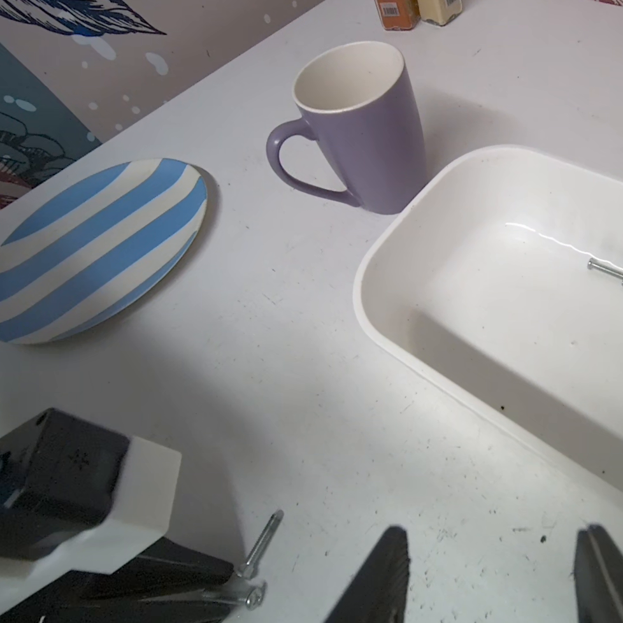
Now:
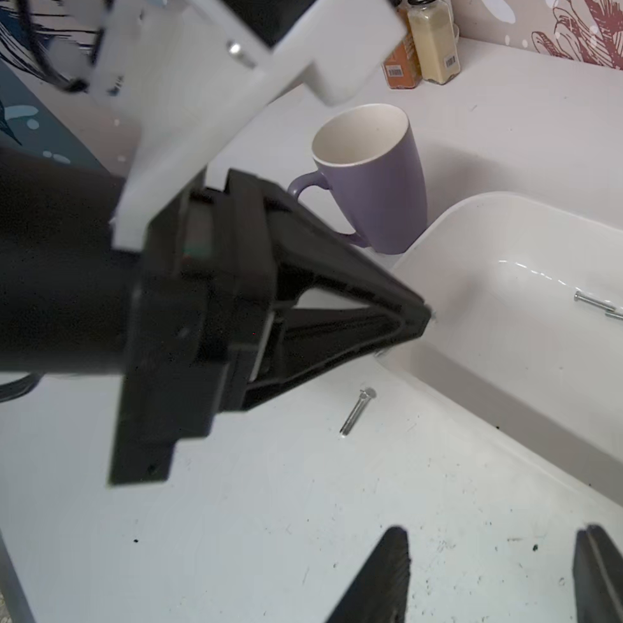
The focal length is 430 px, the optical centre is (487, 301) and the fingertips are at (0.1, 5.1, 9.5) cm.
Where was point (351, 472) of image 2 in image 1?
[343, 452]
